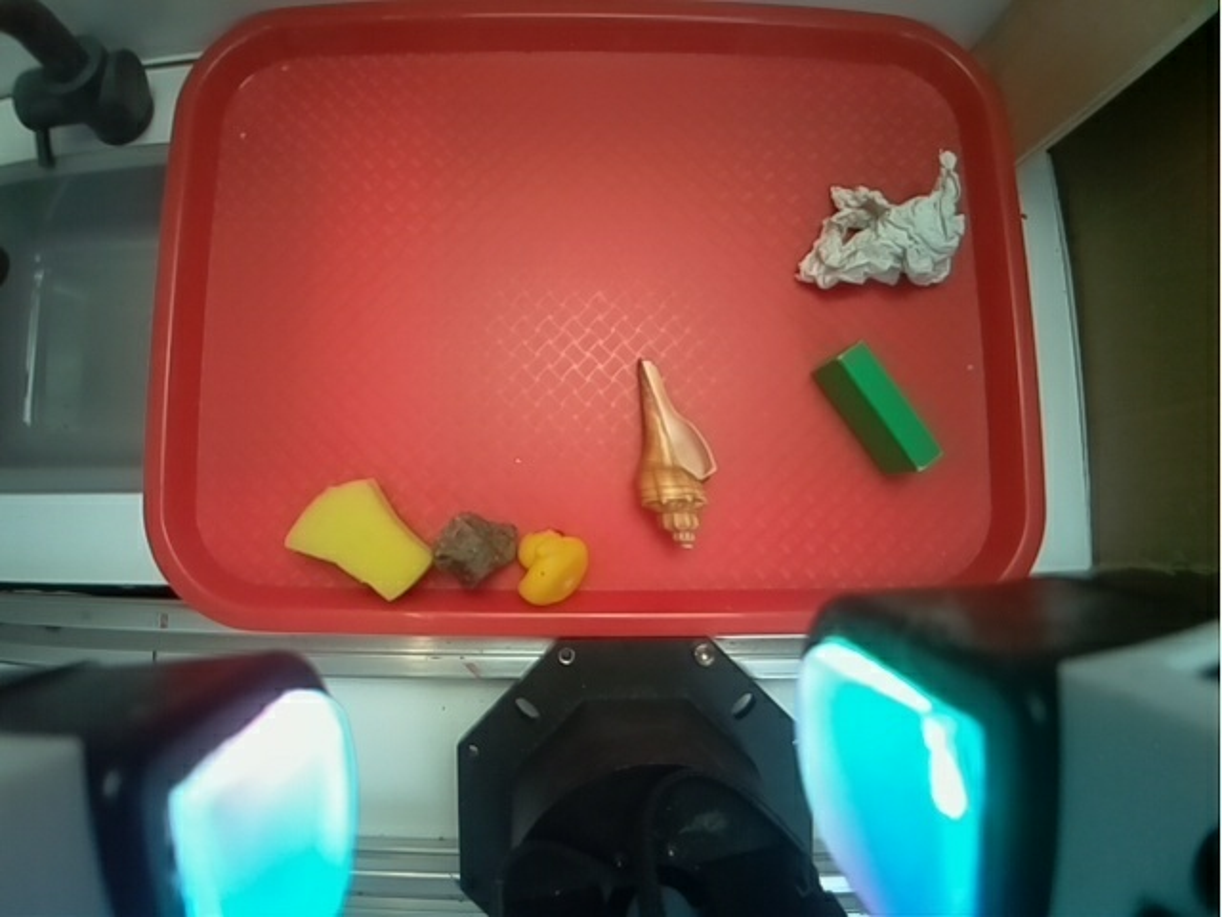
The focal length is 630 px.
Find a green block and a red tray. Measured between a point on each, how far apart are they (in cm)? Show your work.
Green block: pixel (879, 405), depth ≈ 26.0 cm
Red tray: pixel (571, 191), depth ≈ 29.5 cm
Gap across the image ≈ 16.6 cm
Depth gap = 29.5 − 26.0 = 3.5 cm
Distance = √(gap across the image² + depth gap²) = √(16.6² + 3.5²) = 17.0 cm
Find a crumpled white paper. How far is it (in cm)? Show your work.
Pixel: (886, 232)
Opposite edges: (823, 222), (965, 217)
Span in pixels = √((965 − 823)² + (222 − 217)²) = 142 px
Physical span ≈ 5.9 cm
Distance from the camera = focal length × physical span / span in pixels = 630 × 5.9 / 142 = 26.2 cm
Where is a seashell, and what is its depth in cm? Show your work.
Pixel: (669, 459)
Opposite edges: (642, 453), (711, 453)
Span in pixels = 711 − 642 = 69 px
Physical span ≈ 3.0 cm
Distance from the camera = focal length × physical span / span in pixels = 630 × 3.0 / 69 = 27.4 cm
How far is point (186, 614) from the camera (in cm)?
28.2
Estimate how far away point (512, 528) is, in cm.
28.0
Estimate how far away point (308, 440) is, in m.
0.286
